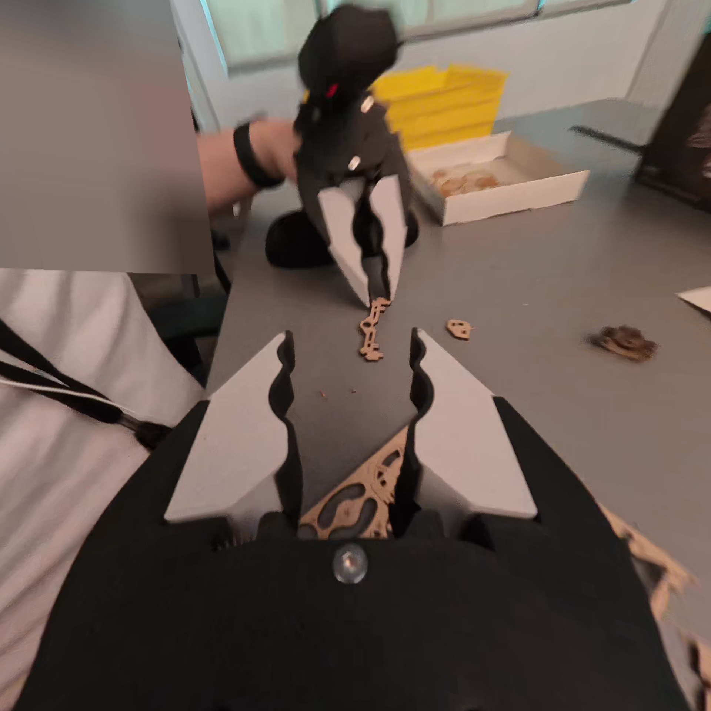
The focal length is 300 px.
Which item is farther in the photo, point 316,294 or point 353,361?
point 316,294

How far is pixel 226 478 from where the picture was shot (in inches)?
2.69

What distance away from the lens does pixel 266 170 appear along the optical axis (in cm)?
30.5

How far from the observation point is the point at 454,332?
0.24 metres

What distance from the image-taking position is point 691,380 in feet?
0.64

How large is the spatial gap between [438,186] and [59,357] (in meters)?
0.47

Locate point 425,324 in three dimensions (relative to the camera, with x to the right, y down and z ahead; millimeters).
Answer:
(61, -27, 259)

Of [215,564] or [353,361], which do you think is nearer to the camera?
[215,564]

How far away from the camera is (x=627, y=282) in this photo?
26.2cm

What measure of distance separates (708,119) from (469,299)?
30.9 cm

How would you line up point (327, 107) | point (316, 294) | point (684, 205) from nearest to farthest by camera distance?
point (327, 107), point (316, 294), point (684, 205)

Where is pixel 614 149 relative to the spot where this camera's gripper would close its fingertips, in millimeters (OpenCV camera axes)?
(396, -300, 301)

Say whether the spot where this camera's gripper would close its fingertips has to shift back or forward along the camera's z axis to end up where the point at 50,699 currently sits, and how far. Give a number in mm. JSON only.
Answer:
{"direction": "back", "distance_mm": 113}

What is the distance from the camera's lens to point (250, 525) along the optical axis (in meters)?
0.07

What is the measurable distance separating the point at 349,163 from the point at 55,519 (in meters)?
0.30

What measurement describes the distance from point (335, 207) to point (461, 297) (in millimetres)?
136

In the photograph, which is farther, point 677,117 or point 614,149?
point 614,149

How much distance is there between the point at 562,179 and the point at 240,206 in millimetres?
2202

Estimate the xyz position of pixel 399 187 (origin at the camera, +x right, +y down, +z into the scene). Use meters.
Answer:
(0.037, -0.140, 0.248)

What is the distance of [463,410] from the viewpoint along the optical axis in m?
0.09

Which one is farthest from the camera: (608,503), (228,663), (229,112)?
(229,112)

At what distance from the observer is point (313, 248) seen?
0.33 m

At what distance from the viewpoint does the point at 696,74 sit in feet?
0.97

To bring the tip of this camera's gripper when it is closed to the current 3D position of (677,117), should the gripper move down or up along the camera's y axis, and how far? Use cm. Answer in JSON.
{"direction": "up", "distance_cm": 24.2}

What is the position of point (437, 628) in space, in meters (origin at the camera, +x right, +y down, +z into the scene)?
(0.012, 0.039, 0.043)

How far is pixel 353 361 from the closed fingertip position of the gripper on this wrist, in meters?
0.09

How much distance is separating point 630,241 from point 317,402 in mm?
349
